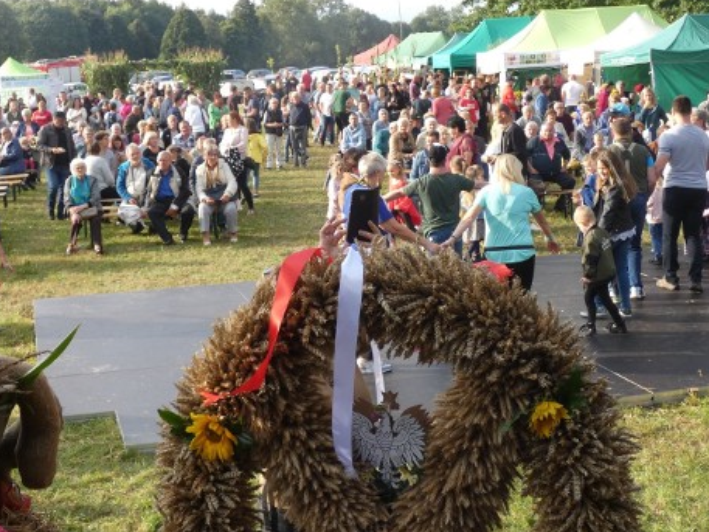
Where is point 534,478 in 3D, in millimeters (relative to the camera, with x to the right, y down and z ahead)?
(558, 659, 3270)

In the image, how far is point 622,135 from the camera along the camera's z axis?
36.2ft

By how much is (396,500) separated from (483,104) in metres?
24.2

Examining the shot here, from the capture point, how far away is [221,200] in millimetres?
15229

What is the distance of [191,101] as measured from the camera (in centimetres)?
2288

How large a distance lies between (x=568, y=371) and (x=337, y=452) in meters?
0.76

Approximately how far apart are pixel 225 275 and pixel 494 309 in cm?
994

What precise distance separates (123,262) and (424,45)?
34891 mm

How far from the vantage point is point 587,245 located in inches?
353

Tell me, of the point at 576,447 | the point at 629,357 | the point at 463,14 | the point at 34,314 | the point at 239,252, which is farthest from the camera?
the point at 463,14

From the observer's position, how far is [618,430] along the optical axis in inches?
129

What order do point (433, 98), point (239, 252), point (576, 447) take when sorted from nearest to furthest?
point (576, 447), point (239, 252), point (433, 98)

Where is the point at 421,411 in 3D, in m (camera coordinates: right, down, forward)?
(0.22, 0.49, 3.49)

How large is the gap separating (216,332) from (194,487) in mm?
501

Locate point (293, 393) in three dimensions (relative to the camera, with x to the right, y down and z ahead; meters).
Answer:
(-0.19, 0.41, 3.32)

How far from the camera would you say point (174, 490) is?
3.38 m

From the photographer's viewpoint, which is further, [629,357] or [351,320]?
[629,357]

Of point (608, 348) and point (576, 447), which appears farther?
point (608, 348)

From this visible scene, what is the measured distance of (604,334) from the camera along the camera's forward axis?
30.7 feet

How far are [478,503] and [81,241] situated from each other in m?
13.4

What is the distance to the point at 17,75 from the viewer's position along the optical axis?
1316 inches

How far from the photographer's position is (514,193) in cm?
845

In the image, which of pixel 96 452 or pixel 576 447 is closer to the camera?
pixel 576 447
